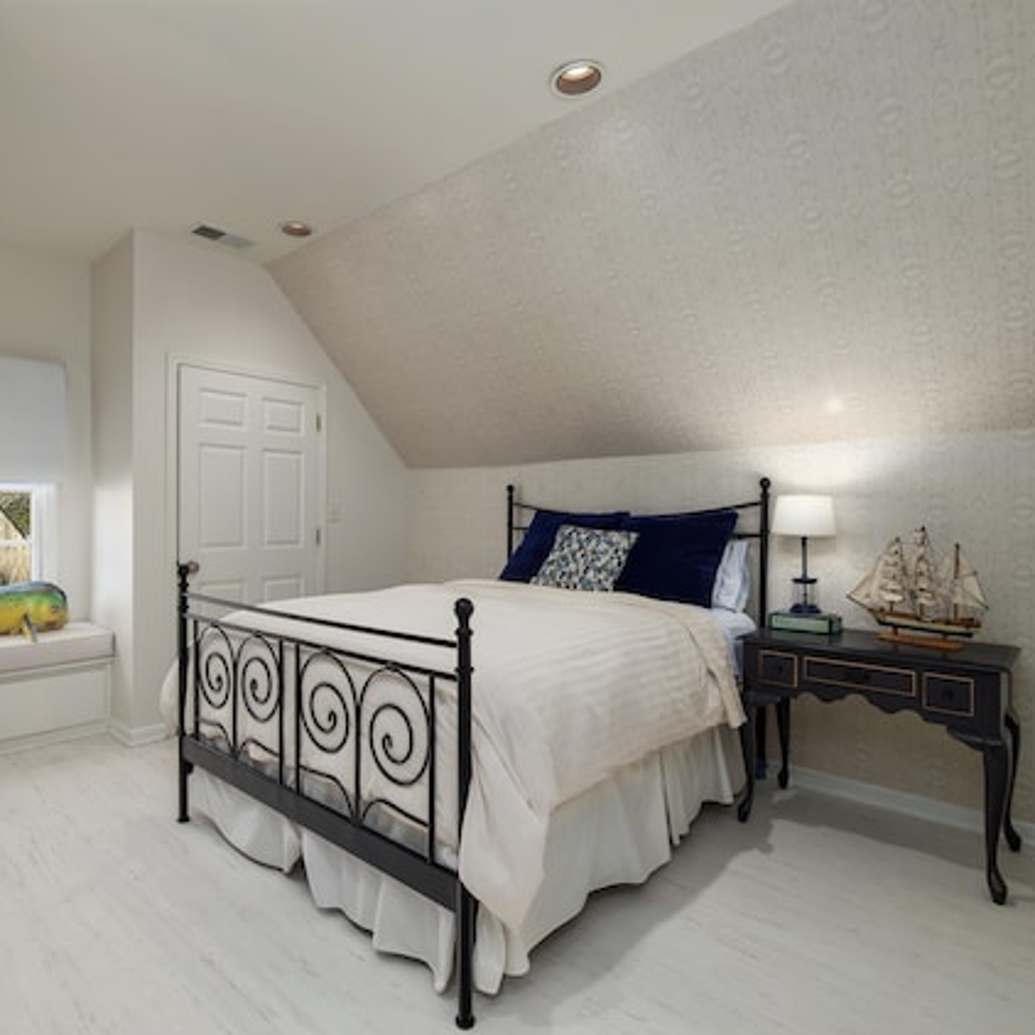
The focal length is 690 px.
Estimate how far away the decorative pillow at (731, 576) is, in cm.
316.8
